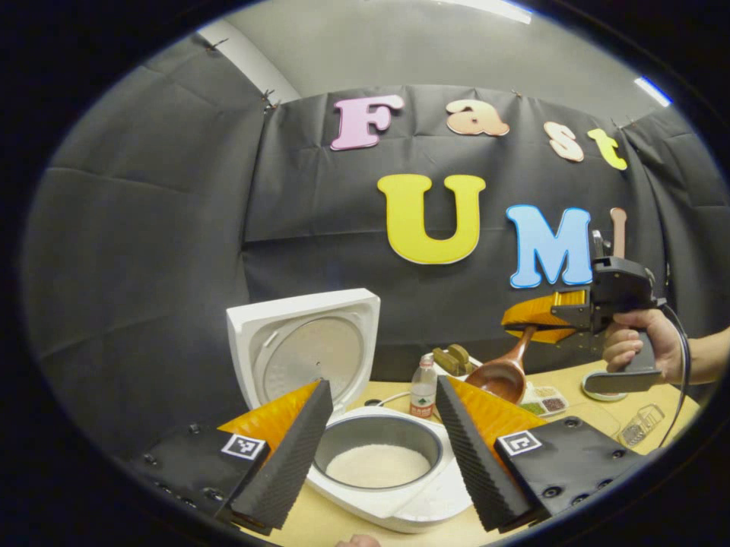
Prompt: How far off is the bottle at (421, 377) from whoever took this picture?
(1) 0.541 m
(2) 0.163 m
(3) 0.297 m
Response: 1

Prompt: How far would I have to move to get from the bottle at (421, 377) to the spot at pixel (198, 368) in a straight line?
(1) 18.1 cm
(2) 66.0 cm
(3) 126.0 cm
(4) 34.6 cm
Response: 2

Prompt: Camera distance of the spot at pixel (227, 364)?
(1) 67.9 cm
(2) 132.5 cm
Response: 1

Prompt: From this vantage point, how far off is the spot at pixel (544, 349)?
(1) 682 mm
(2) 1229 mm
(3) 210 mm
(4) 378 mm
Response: 1

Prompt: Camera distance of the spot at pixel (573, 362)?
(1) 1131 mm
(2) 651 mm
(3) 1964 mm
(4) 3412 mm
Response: 2

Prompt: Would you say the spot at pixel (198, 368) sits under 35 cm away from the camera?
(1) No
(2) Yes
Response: 1

